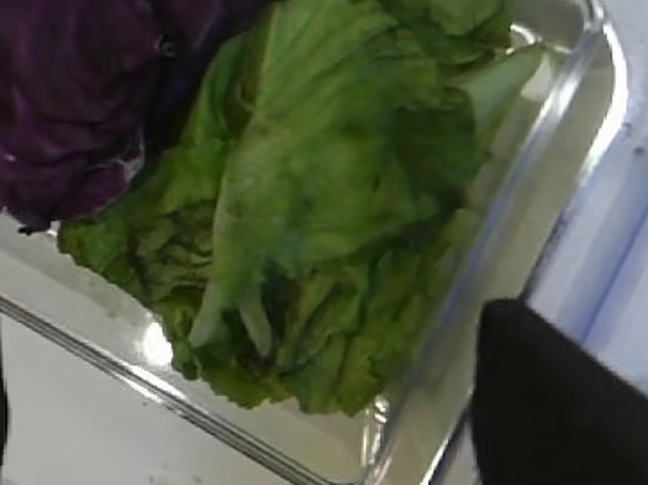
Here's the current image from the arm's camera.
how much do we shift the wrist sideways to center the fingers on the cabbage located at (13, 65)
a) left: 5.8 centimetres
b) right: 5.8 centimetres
a) left: 5.8 centimetres
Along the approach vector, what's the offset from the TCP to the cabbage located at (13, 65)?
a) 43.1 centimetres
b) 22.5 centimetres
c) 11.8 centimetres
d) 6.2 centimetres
c) 11.8 centimetres
